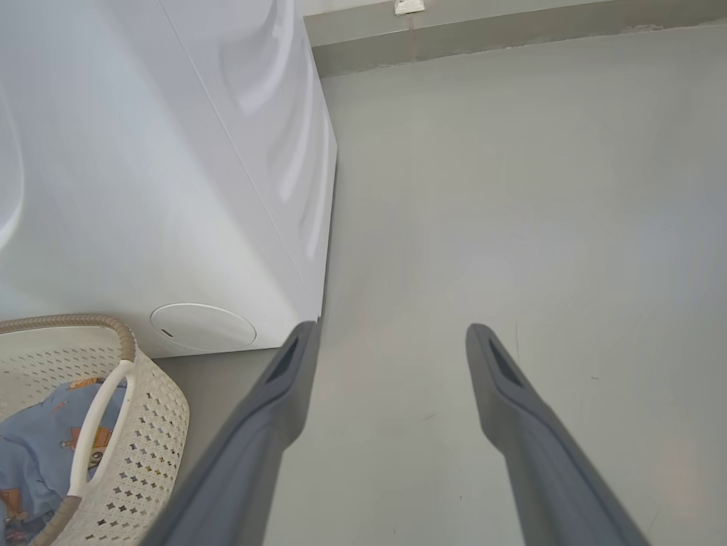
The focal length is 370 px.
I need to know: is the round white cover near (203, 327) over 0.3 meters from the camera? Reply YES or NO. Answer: YES
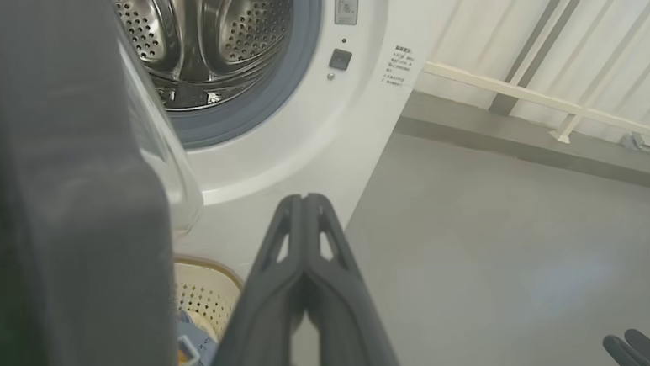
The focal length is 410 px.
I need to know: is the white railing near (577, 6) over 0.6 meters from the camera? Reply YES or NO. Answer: YES
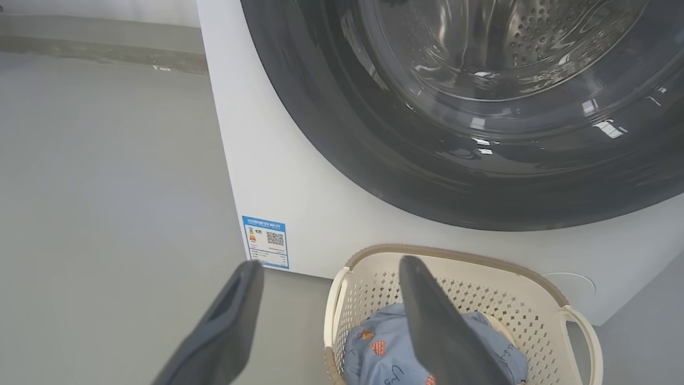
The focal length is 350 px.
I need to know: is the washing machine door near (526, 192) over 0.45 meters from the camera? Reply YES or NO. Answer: NO
